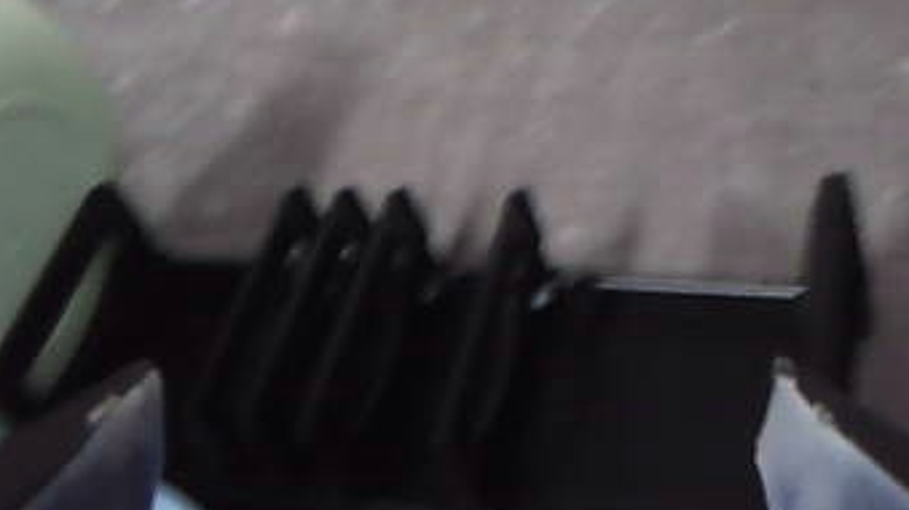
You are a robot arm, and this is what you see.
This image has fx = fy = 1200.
1. Compute the distance along the gripper's forward axis from the finger tips to the rack at [663, 379]. A rough figure will do. Tell me briefly.
The rack at [663, 379] is 266 millimetres ahead.
2. In the left-right direction, how far is the rack at [663, 379] from the fingers? A rough figure will do. Tell me briefly.
73 millimetres to the right, approximately.
